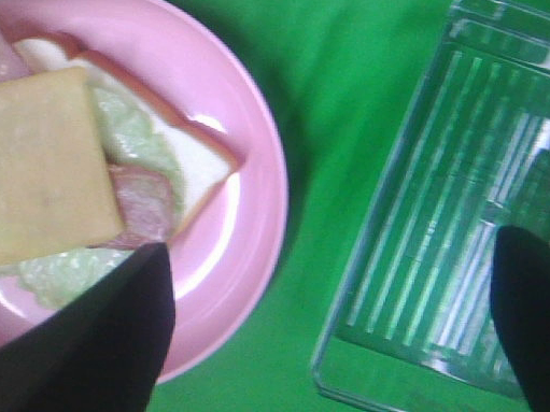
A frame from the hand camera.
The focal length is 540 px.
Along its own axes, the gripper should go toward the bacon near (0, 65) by 15 centimeters left and 1 centimeter up.
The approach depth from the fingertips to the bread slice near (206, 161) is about 15 centimeters.
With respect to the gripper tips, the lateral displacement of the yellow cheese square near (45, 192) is 13 centimeters left.
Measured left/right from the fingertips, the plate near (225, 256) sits 5 centimeters left.
